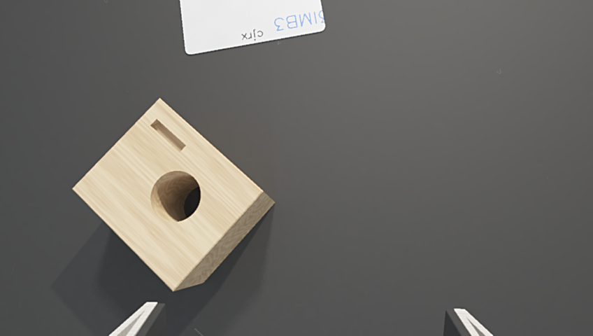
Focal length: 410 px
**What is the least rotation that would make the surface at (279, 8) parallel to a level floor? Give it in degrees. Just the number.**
0

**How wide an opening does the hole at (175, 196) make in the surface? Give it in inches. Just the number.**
0.9

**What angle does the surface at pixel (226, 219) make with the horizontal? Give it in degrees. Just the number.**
0

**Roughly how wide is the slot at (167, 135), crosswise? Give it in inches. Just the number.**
0.2

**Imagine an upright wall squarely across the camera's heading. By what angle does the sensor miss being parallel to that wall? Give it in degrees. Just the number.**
78

